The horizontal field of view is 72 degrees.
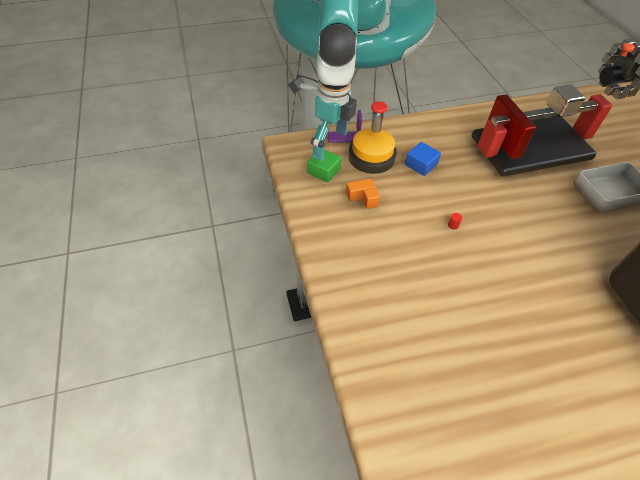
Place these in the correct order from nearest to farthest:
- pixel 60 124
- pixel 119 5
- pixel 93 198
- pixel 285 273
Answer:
pixel 285 273, pixel 93 198, pixel 60 124, pixel 119 5

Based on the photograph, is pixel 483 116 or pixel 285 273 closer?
pixel 483 116

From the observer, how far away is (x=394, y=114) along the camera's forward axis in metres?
2.47

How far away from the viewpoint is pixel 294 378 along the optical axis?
1.54 metres

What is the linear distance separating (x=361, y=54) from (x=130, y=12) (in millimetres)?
2529

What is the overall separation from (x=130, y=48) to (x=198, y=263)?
5.888 feet

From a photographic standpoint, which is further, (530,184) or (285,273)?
(285,273)

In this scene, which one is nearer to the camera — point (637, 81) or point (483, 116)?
point (637, 81)

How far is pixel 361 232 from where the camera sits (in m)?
0.95

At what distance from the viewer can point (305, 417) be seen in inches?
57.66

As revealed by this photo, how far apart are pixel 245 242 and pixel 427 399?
1.29 metres

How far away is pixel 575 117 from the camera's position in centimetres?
121.1

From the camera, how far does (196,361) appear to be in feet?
5.16

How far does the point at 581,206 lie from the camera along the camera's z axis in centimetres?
100.9

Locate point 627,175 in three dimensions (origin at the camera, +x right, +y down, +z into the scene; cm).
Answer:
(73.2, -15.4, 105.6)

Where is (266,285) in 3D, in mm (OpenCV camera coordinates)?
(-214, 182, 1772)

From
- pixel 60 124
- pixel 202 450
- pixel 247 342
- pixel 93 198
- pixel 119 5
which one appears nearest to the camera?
pixel 202 450

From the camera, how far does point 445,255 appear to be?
0.92 meters

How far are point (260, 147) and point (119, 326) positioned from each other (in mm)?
1105

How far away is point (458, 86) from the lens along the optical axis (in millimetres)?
2651

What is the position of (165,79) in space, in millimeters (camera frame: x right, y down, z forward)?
(-914, -950, 2625)

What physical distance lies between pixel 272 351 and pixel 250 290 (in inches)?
10.82

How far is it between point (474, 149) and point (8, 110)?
98.34 inches
